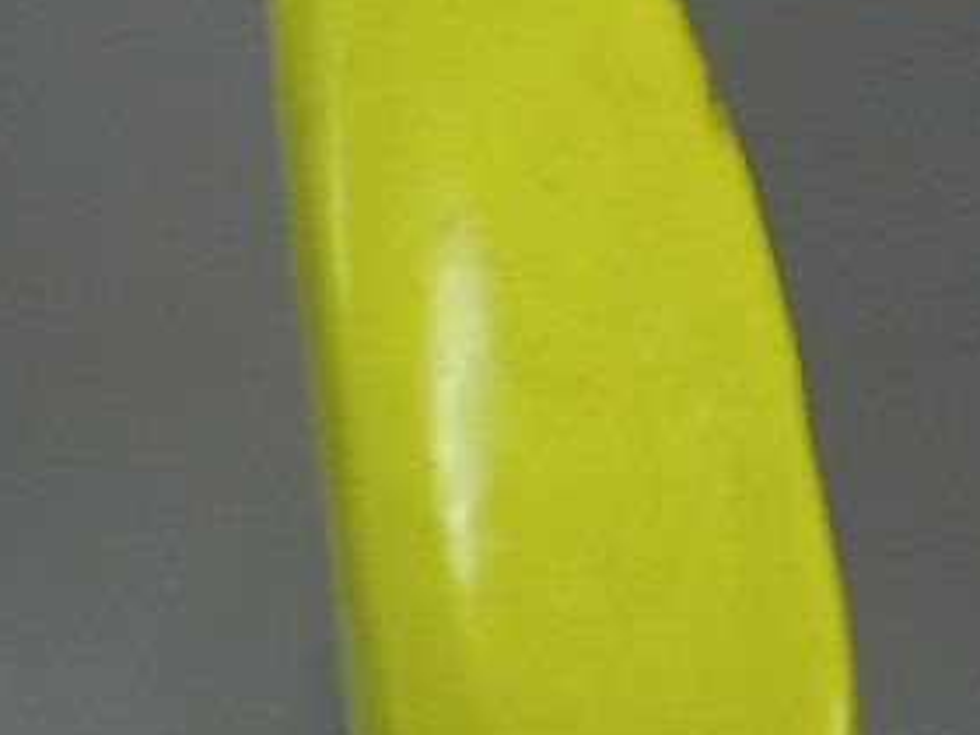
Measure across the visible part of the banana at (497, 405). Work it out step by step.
Physical size: about 4.0 cm
Edges: (320, 427), (797, 370)
Size in pixels = sqrt((797 - 320)^2 + (427 - 370)^2) = 480 px
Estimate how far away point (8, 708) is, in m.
0.50
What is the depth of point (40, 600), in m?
0.50
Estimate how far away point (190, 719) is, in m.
0.48
